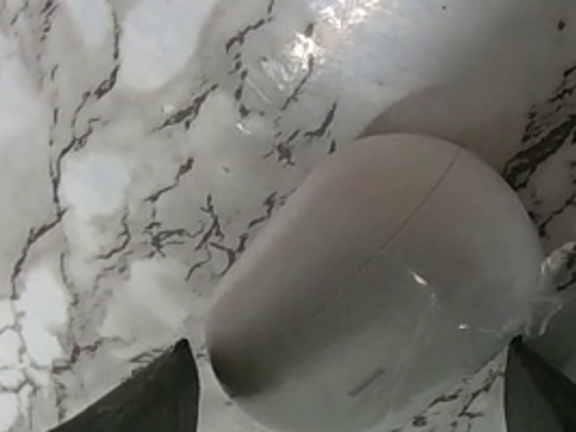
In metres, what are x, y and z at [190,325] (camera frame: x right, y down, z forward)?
(-0.020, 0.023, 0.182)

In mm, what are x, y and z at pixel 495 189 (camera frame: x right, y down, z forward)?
(30, -4, 119)

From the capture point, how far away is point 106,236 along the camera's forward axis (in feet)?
0.589

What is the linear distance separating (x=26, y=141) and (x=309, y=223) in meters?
0.076

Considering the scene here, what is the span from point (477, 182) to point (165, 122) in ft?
0.206

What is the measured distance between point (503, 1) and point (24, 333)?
0.145 m

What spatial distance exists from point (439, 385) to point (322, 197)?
0.035 metres

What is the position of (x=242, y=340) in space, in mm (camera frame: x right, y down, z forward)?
(-7, 21, 141)

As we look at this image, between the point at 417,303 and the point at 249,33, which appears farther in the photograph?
the point at 249,33

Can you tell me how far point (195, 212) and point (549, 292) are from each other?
0.223 feet

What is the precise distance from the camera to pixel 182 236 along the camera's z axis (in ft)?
0.555

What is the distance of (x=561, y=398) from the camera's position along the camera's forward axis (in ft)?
0.371

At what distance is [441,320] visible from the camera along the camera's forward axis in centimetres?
11.9

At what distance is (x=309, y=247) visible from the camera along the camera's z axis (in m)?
0.126

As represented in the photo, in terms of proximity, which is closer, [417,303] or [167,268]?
[417,303]

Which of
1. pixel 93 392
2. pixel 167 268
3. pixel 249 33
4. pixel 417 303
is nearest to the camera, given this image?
pixel 417 303

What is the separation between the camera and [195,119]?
0.153 m

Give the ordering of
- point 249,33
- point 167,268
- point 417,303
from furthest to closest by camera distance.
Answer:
point 167,268 → point 249,33 → point 417,303

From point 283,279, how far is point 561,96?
50mm

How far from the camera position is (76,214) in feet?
0.592

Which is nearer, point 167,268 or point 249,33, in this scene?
point 249,33

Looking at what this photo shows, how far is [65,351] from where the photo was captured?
20.8 cm

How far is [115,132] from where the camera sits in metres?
0.163
